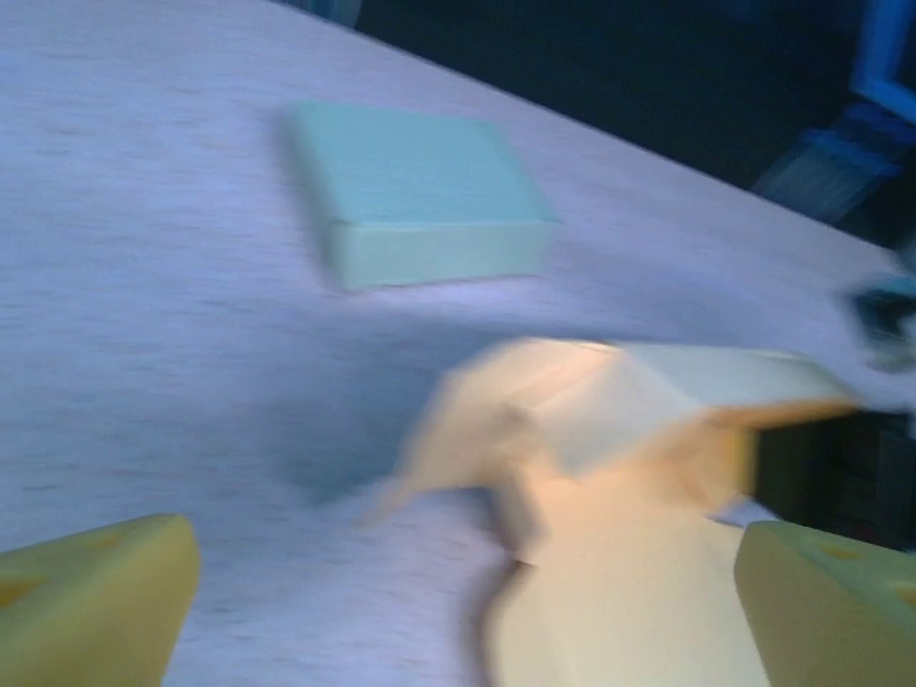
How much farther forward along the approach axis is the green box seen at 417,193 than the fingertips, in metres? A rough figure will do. 0.26
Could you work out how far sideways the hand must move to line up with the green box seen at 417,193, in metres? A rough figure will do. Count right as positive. -0.03
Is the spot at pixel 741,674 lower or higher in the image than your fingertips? lower
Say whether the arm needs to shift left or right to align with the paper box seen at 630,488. right
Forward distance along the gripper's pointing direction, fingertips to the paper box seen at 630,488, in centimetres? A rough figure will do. 18
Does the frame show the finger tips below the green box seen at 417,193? yes
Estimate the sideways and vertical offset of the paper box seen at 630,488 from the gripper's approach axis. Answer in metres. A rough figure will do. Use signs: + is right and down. [0.09, 0.15]
